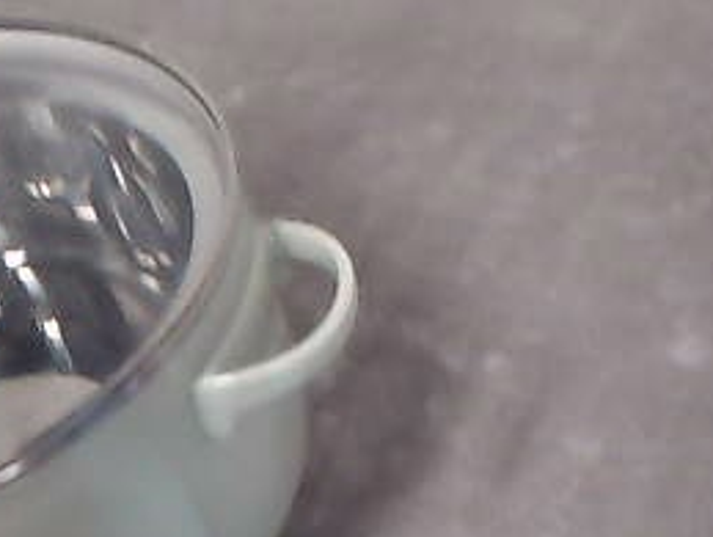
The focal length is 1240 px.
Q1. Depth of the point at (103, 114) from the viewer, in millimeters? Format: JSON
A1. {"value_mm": 435}

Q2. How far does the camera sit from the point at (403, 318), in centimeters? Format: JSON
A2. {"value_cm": 52.2}

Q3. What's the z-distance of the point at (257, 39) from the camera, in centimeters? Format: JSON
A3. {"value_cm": 70.0}

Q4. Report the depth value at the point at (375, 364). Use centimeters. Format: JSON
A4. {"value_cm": 50.5}

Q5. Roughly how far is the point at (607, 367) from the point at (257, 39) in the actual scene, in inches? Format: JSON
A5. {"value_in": 12.2}

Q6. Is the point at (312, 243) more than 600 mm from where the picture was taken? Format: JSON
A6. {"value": false}

